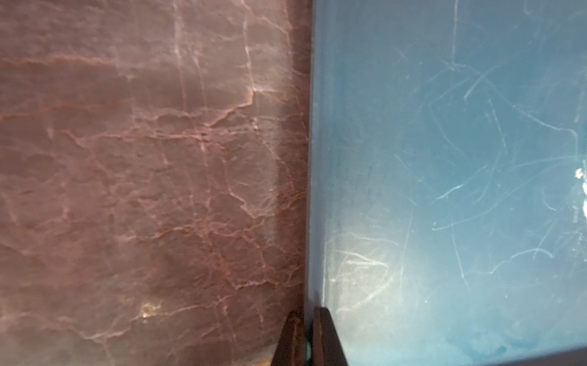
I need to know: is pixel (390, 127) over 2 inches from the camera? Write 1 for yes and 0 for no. 1
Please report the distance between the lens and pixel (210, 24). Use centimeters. 8.2 centimeters
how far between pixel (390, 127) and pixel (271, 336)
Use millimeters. 87 millimeters
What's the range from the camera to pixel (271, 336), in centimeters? 9.8 centimeters
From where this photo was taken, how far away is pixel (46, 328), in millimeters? 84 millimeters
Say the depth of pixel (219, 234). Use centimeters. 9.0 centimeters
